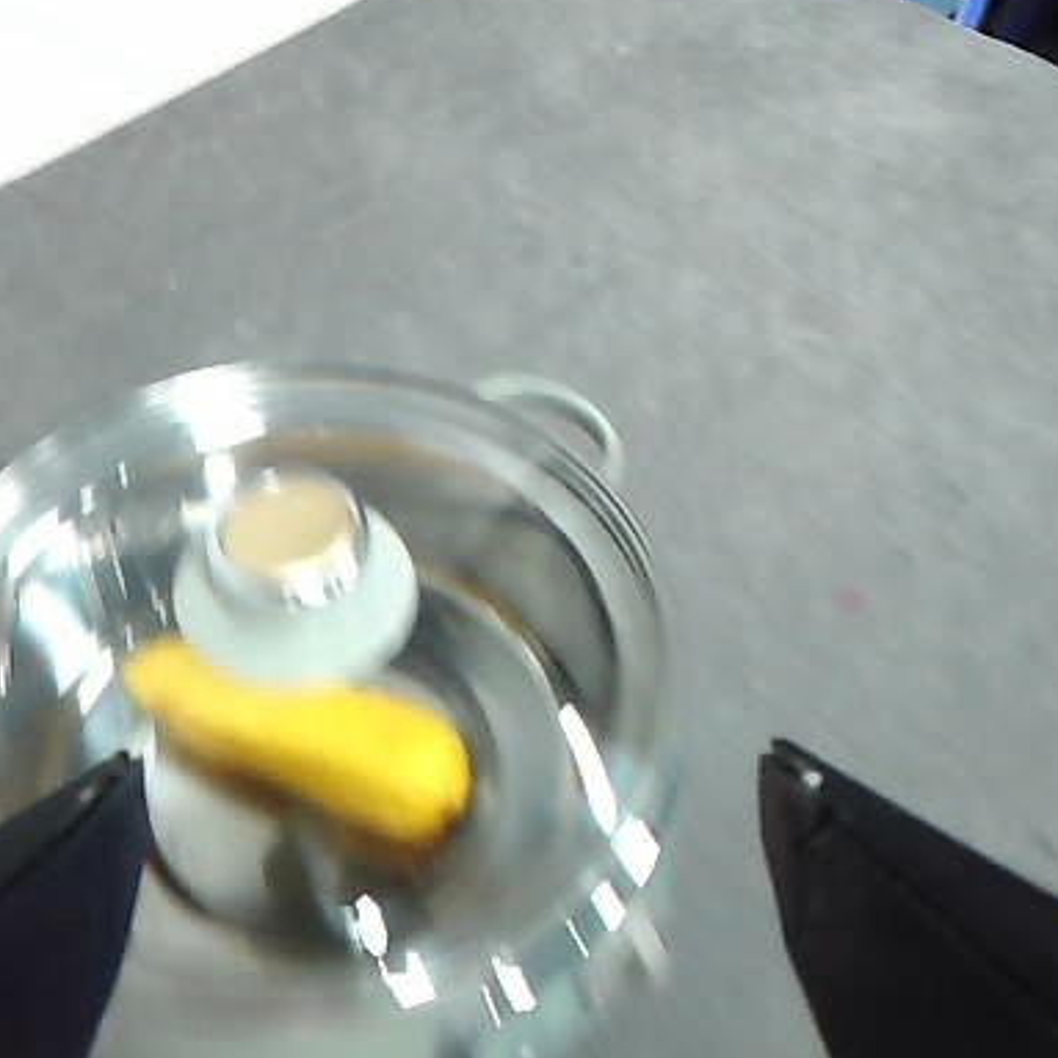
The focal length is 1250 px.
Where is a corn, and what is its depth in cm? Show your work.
Position in the image: (302, 733)
Endpoints: (129, 666), (465, 800)
Size in the image = √((465 - 129)² + (800 - 666)²) = 362 px
Physical size ≈ 12.8 cm
Distance from the camera = focal length × physical size / size in the image = 1250 × 12.8 / 362 = 44.2 cm
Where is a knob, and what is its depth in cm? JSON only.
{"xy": [291, 559], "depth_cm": 34.2}
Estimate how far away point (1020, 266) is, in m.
0.708
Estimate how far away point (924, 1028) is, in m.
0.098
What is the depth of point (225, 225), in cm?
72.1
